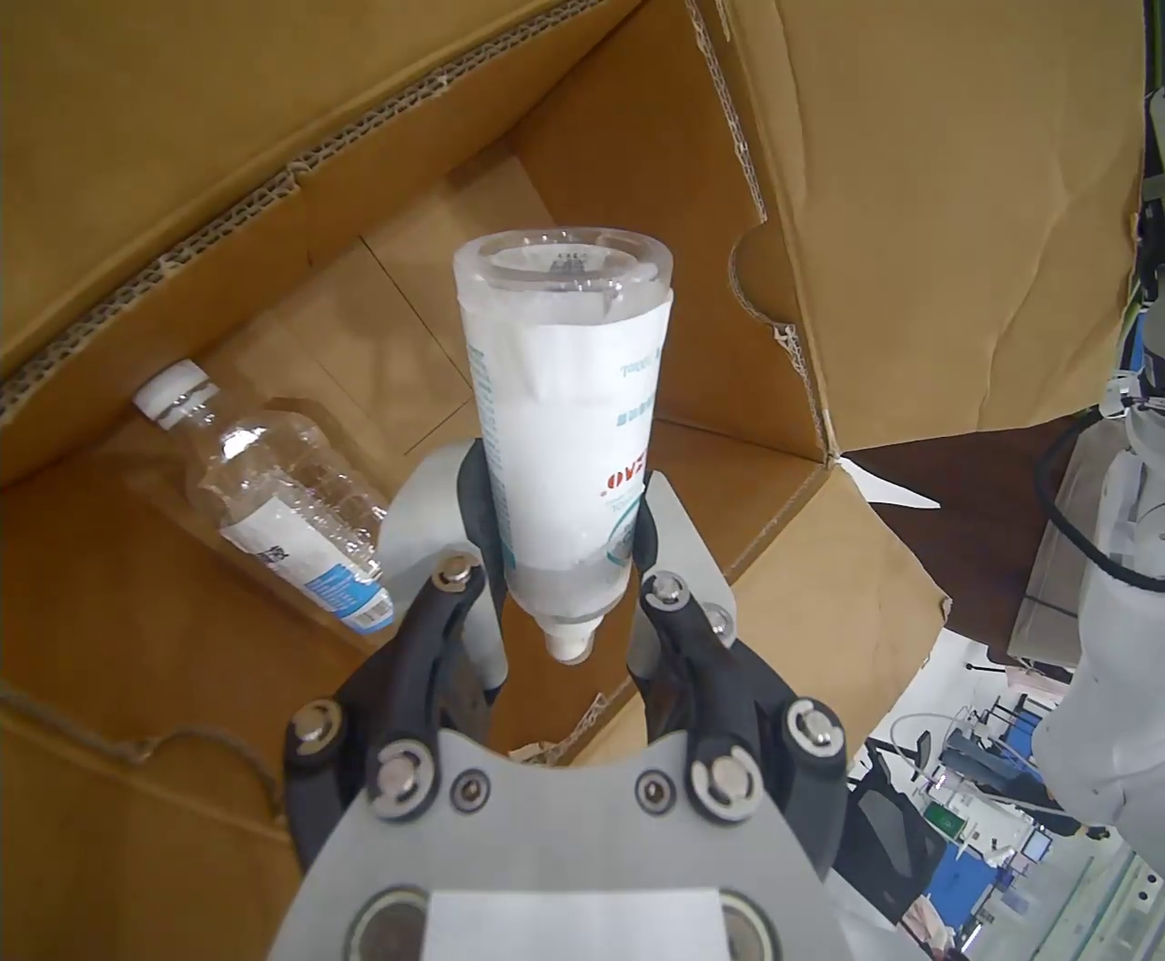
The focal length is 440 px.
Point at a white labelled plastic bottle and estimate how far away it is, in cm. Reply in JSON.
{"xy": [564, 383], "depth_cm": 8.2}
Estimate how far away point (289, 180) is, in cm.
10.1
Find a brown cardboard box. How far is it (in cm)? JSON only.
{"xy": [228, 119], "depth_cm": 8.0}
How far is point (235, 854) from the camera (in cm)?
13.0
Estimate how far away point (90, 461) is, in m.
0.200
